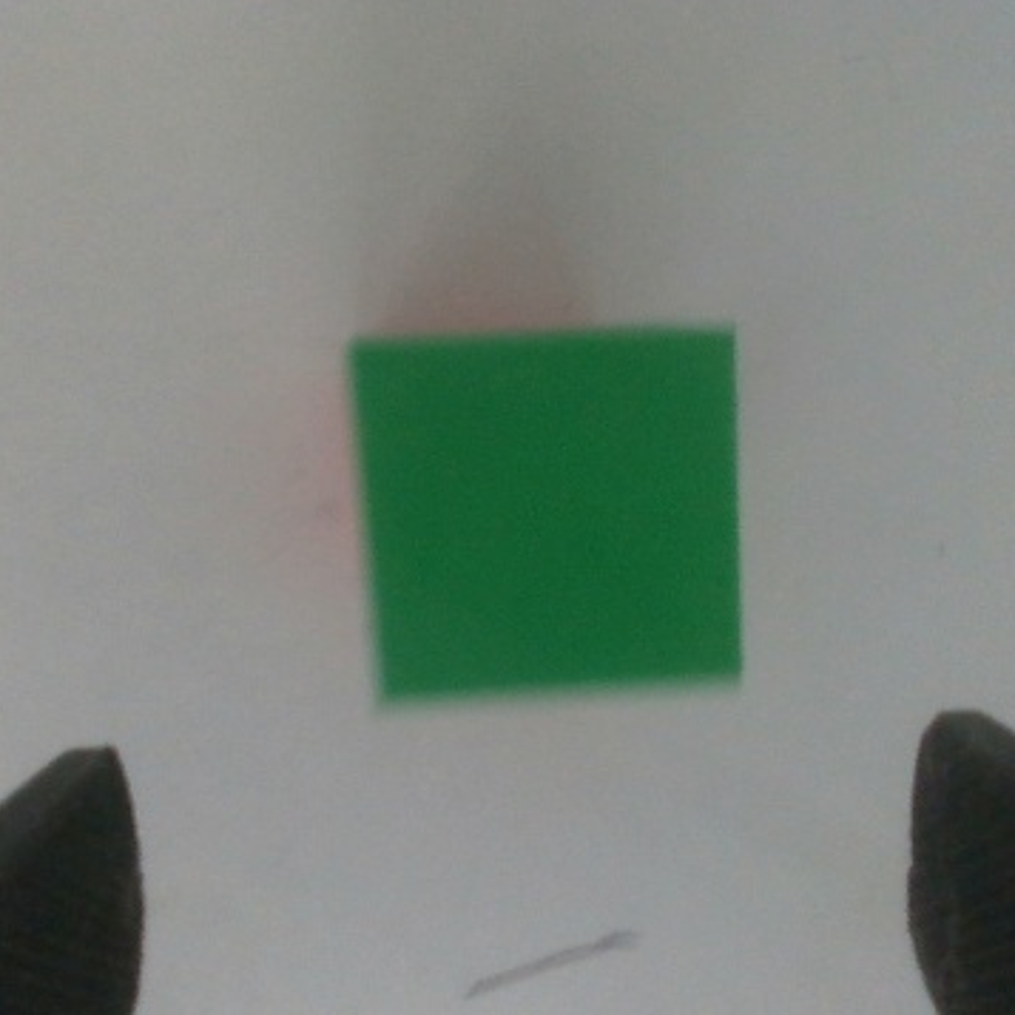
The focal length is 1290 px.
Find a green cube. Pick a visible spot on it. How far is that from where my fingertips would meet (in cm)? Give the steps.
Where the fingertips would meet: pixel (536, 839), depth ≈ 11.9 cm
Green cube: pixel (547, 442), depth ≈ 16.0 cm
Forward = object depth - fingertip depth = 16.0 - 11.9 = 4.1 cm
Right of the fingertips ≈ 0.3 cm
Down from the fingertips ≈ -3.9 cm
Distance = √(forward² + right² + down²) = √(4.1² + 0.3² + (-3.9)²) = 5.7 cm
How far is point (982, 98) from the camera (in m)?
0.255
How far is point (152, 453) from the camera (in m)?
0.246
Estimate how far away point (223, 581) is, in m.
0.249
